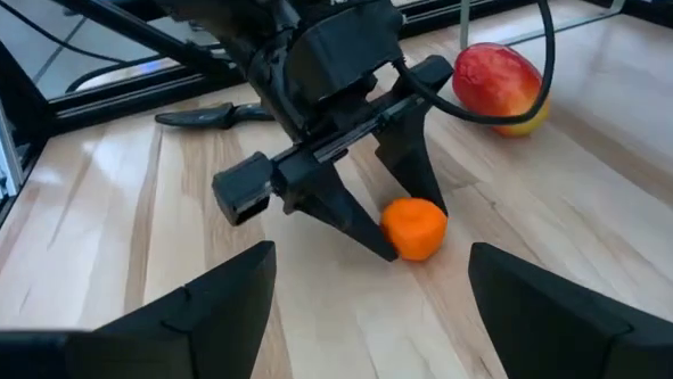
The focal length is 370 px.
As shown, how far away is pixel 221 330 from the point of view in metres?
0.070

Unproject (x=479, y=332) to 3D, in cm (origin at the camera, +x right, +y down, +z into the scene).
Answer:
(7.9, 7.9, 20.1)

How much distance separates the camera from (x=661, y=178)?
0.261 m

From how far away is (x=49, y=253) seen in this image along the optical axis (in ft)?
0.983

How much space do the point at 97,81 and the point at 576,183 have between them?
1.958 ft

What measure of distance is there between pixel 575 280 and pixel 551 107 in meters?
0.192

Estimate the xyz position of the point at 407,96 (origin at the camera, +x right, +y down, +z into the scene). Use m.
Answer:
(0.046, -0.061, 0.244)

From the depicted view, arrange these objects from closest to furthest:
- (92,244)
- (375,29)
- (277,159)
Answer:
(375,29) < (277,159) < (92,244)

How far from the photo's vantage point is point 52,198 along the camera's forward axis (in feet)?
1.167

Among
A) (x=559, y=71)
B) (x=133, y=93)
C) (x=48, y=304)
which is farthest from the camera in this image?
(x=133, y=93)

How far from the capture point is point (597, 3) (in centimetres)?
49.2

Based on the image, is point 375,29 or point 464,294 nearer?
point 375,29

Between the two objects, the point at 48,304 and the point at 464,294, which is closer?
the point at 464,294

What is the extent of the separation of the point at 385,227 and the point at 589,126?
0.710 ft

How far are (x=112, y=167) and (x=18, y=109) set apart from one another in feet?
0.489

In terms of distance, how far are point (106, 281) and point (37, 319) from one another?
0.047 metres

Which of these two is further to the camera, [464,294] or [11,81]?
[11,81]

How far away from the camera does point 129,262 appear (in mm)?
279

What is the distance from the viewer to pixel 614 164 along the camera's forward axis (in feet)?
0.909

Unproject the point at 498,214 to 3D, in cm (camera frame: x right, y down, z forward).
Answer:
(11.4, 1.8, 26.0)

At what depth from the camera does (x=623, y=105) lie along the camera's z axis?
0.329 m

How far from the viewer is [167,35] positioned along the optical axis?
0.428 m

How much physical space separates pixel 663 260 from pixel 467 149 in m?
0.150
